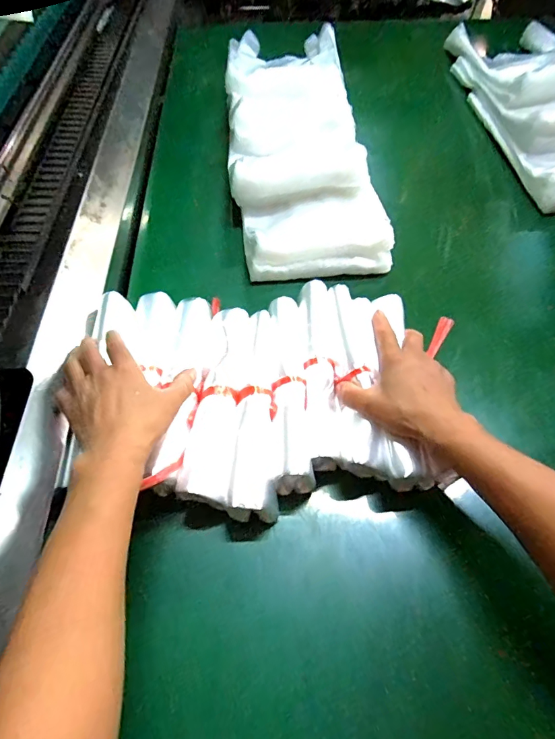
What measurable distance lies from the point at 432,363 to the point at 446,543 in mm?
171

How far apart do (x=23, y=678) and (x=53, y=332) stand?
300mm

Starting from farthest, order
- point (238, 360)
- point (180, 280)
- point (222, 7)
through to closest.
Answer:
point (222, 7) → point (180, 280) → point (238, 360)

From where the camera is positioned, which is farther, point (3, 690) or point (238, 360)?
point (238, 360)

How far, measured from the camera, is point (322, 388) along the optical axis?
1.373ft

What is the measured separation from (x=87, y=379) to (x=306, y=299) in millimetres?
239

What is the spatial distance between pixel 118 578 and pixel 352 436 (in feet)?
0.740

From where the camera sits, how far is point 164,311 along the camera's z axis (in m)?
0.468

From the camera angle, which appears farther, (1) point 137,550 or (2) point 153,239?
(2) point 153,239

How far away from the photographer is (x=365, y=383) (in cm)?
41.6

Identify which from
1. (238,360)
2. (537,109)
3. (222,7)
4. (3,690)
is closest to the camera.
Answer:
(3,690)

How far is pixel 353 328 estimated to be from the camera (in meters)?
0.446

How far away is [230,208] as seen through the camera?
61.1 cm

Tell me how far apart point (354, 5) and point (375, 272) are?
0.943 meters

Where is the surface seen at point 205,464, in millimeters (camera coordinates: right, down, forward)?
(-65, 85, 373)

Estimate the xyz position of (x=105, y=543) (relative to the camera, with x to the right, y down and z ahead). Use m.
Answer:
(-0.110, 0.111, 0.266)

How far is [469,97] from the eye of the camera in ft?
2.464

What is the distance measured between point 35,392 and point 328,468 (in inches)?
11.28

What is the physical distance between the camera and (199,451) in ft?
1.243

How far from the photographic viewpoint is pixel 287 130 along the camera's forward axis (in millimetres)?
641

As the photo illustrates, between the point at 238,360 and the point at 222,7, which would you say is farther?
the point at 222,7

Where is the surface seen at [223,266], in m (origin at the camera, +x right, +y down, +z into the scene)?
(-0.073, -0.141, 0.572)

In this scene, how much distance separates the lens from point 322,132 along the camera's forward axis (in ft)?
2.043
